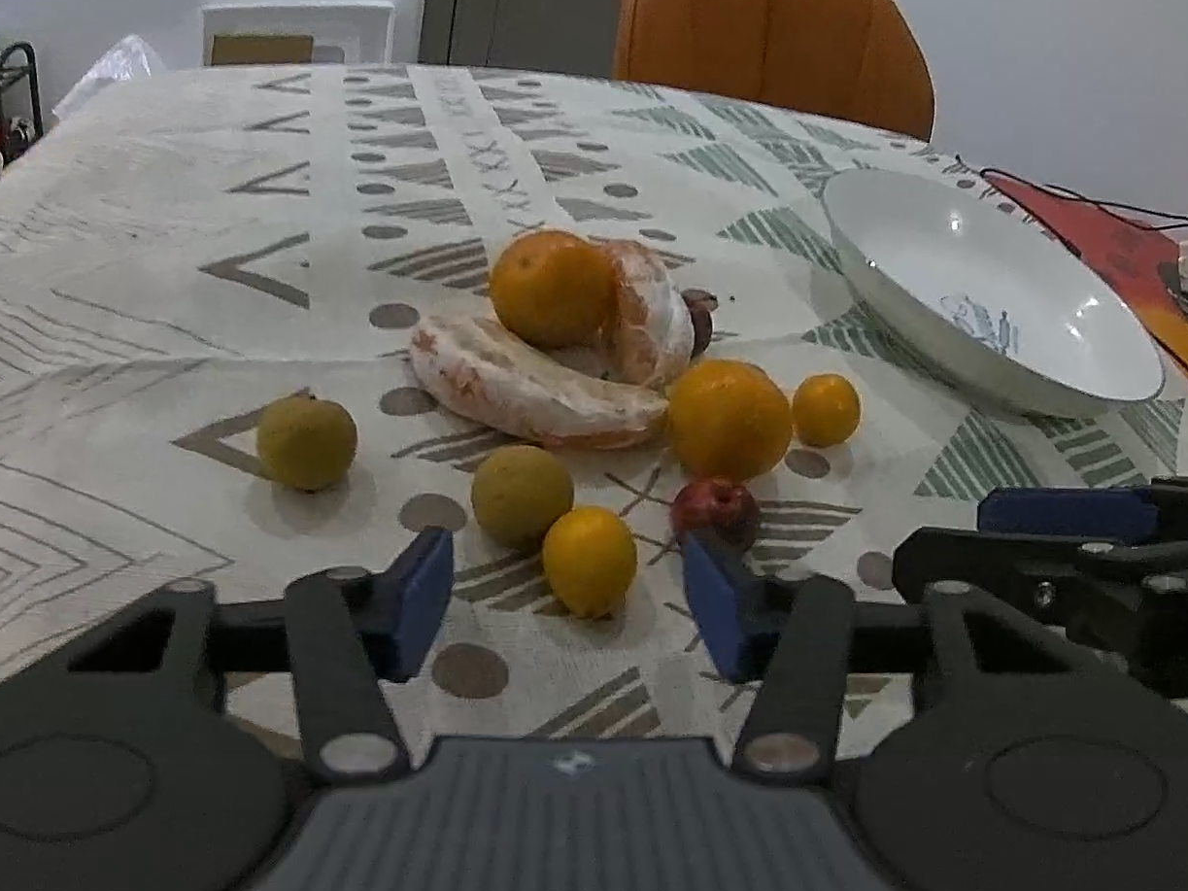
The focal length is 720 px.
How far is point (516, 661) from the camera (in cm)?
15.6
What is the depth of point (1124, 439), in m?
0.283
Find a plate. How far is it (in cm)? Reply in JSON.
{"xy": [976, 290], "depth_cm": 36.0}
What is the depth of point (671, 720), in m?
0.150
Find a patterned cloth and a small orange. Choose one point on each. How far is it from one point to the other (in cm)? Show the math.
Patterned cloth: pixel (26, 448), depth ≈ 16.7 cm
Small orange: pixel (728, 417), depth ≈ 20.2 cm
Offset across the image ≈ 20.5 cm
Depth offset = 20.2 - 16.7 = 3.5 cm
Total distance = √(offset across the image² + depth offset²) = √(20.5² + 3.5²) = 20.8 cm
